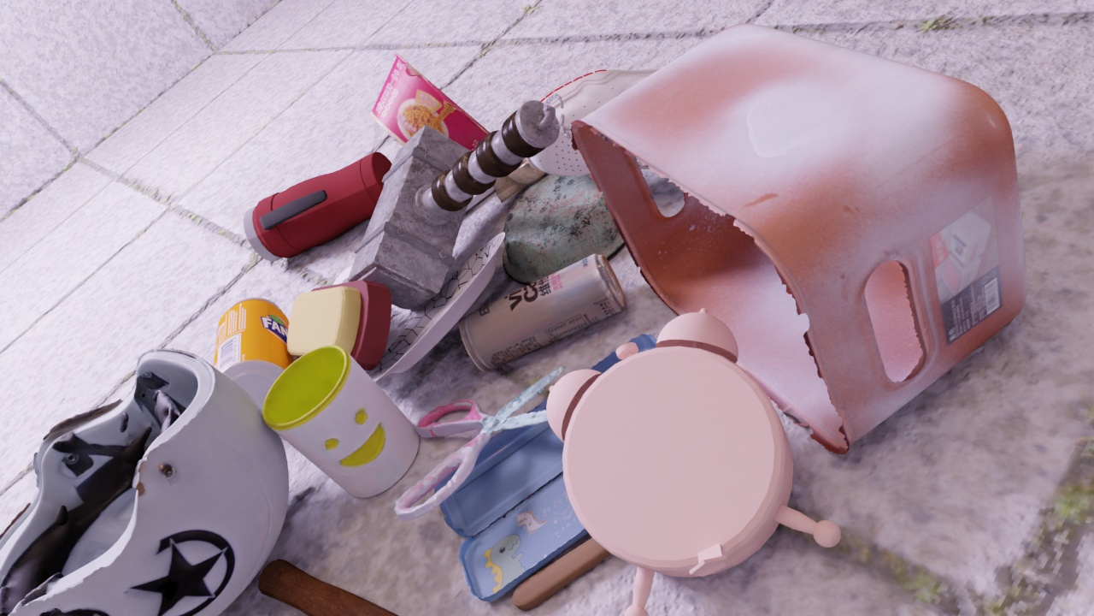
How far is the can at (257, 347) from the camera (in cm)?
83.1
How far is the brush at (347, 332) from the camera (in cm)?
77.3
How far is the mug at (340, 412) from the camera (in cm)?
64.8
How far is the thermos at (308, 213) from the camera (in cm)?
100.9
